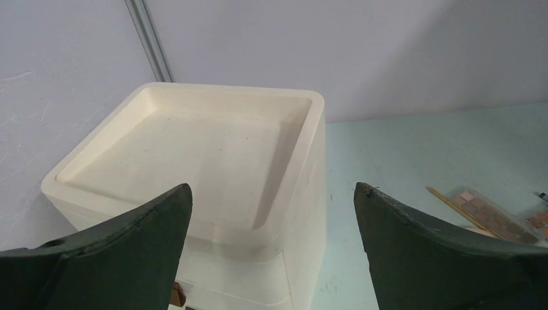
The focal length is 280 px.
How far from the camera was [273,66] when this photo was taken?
66.0 centimetres

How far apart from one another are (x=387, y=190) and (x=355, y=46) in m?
0.333

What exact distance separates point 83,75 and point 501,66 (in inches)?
34.62

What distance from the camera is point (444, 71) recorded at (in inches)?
26.42

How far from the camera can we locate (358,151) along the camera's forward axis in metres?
0.649

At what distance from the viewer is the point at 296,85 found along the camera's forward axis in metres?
0.691

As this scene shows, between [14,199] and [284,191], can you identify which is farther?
[14,199]

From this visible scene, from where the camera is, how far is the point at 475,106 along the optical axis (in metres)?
0.733

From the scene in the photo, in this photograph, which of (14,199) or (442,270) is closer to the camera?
(442,270)

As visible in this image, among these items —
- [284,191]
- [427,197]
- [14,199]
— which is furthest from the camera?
[427,197]

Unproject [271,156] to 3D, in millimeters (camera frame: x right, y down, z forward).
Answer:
(-5, 1, 297)

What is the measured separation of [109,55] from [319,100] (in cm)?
39.7

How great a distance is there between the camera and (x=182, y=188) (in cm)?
13.7

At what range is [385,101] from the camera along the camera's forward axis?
0.721 m

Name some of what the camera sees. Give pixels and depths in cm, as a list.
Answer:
- cream drawer box [194,142]: 33.1 cm

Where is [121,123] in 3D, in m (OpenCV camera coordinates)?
(-0.200, -0.042, 0.359)

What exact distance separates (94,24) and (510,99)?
95.3 centimetres

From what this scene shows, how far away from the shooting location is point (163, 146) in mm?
331
